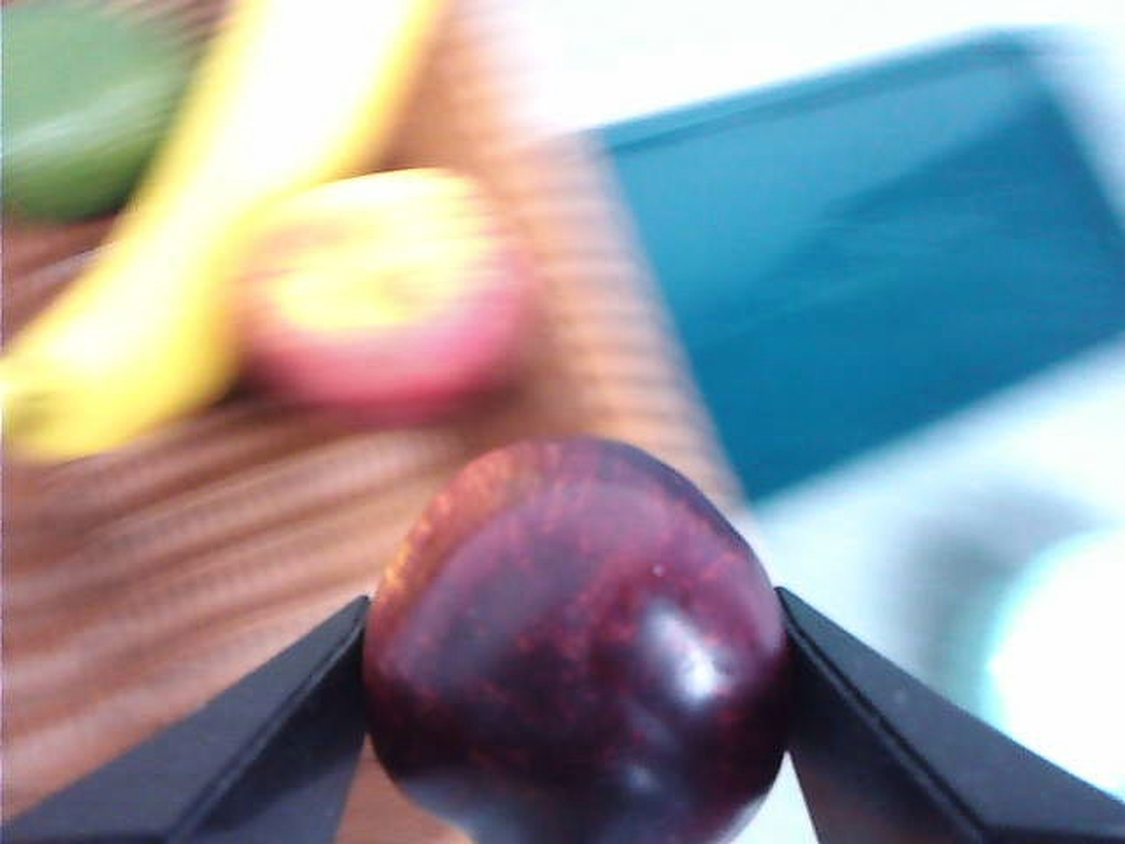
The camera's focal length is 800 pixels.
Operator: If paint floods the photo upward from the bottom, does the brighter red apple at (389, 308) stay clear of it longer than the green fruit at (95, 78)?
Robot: no
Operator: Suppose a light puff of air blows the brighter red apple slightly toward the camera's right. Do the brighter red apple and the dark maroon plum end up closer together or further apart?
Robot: closer together
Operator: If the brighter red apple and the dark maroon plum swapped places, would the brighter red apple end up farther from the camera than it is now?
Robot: no
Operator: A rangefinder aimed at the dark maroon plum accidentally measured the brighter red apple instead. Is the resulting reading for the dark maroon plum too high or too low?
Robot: too high
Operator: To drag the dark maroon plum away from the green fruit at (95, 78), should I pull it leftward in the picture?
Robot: no
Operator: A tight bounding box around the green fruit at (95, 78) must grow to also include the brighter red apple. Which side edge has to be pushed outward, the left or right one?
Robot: right
